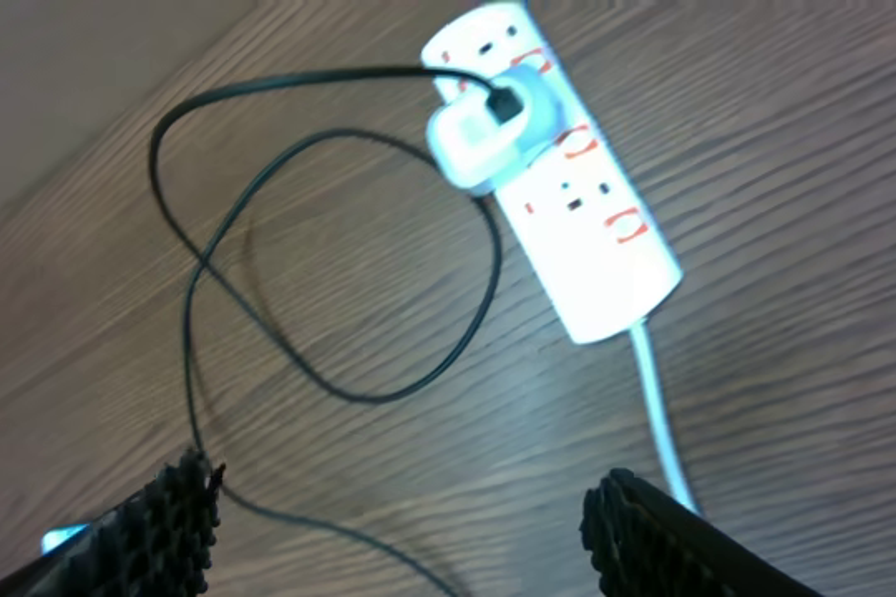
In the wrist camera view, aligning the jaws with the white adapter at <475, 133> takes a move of 3.0 centimeters to the right and 3.1 centimeters up.
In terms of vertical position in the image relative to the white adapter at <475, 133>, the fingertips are further down.
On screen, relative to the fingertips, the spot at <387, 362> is higher.
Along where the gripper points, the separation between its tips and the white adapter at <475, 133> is 22.7 centimeters.
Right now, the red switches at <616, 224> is 23.6 centimeters from the gripper tips.
